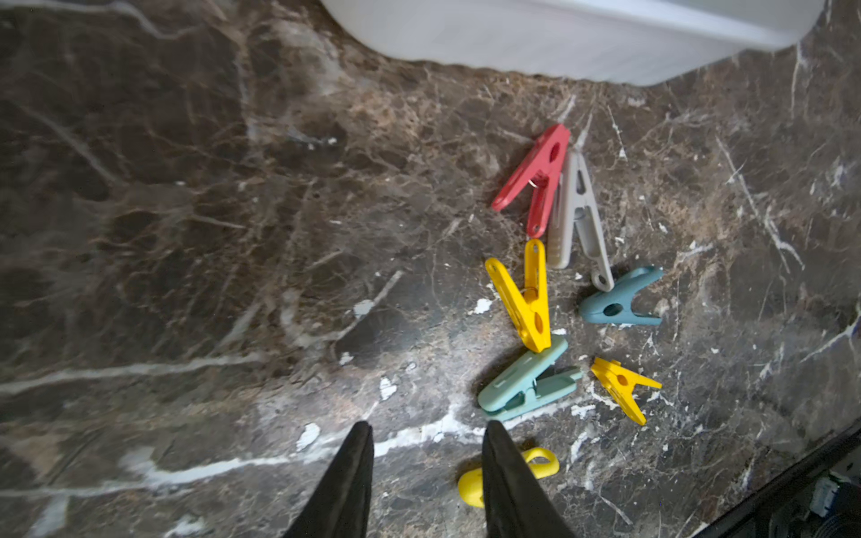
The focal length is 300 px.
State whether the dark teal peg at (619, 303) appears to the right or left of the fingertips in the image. right
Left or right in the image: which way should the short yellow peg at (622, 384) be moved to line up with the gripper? left
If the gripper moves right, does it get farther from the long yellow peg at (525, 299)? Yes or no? no
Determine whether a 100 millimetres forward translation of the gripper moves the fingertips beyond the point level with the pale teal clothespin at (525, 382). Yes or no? yes
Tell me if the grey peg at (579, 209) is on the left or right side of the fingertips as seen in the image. right
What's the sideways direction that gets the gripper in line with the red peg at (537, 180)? right
